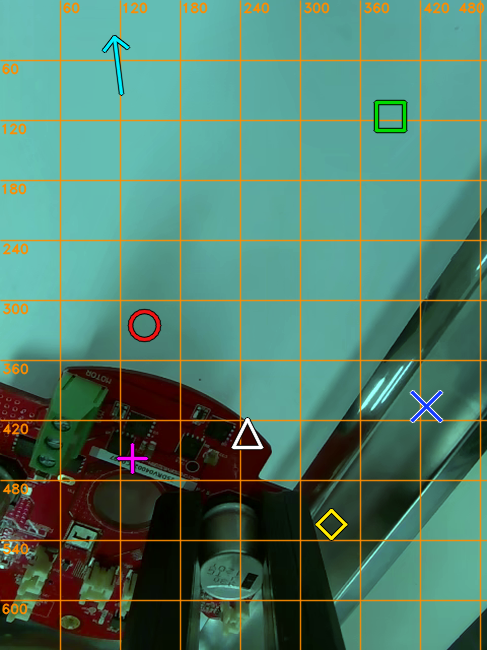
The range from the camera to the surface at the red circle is 0.108 meters.
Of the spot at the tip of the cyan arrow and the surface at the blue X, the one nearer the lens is the spot at the tip of the cyan arrow.
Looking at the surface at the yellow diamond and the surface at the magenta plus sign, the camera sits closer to the surface at the magenta plus sign.
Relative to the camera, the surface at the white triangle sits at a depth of 0.108 meters.
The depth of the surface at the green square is 0.102 meters.
